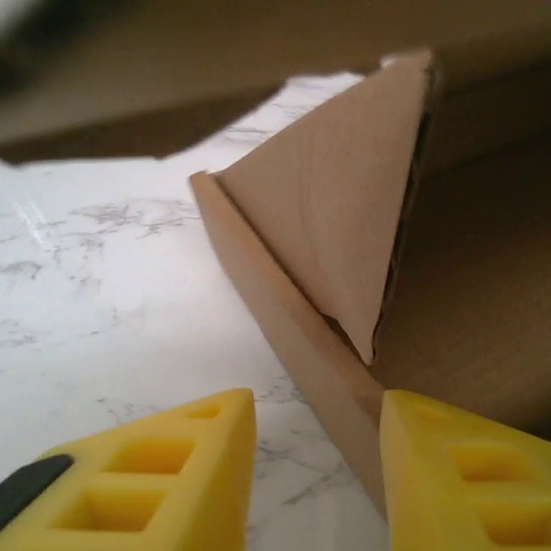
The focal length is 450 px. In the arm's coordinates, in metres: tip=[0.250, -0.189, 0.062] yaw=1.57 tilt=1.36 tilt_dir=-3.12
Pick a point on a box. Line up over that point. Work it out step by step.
Box: pixel (459, 234)
Where the gripper would land: (334, 515)
Offset right in the image ≈ 0.063 m
Offset up in the image ≈ 0.127 m
Image right, in the arm's axes = (cos(yaw), sin(yaw)) = (cos(1.57), sin(1.57)) = (0.001, 1.000)
Image up, in the arm's axes = (-sin(yaw), cos(yaw)) = (-1.000, 0.001)
Move = offset right × image right + offset up × image up = 0.063 × (0.001, 1.000) + 0.127 × (-1.000, 0.001) = (-0.127, 0.063) m
New position = tip + move = (0.250, -0.189) + (-0.127, 0.063) = (0.123, -0.126) m
Distance to move = √((-0.127)² + 0.063²) = 0.142 m
Lined up already (within 0.02 m)? 0.142 ≥ 0.02, so no
